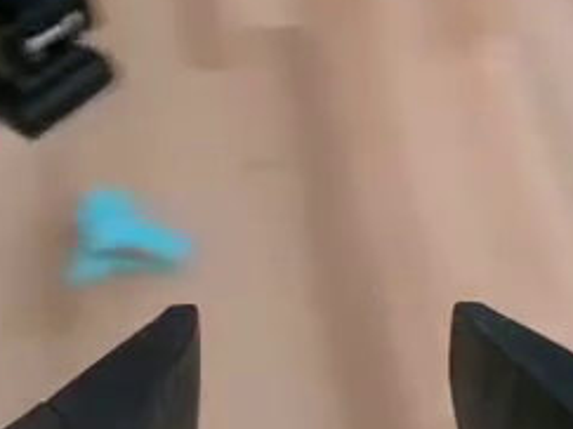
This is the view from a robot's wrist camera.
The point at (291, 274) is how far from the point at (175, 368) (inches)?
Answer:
11.2 inches
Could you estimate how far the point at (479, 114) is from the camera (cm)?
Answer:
41.9 centimetres
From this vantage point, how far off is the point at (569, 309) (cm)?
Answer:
37.2 centimetres
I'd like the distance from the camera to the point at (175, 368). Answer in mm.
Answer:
82 millimetres
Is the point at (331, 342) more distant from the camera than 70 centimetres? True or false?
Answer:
false
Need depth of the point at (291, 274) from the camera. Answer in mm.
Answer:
365 millimetres
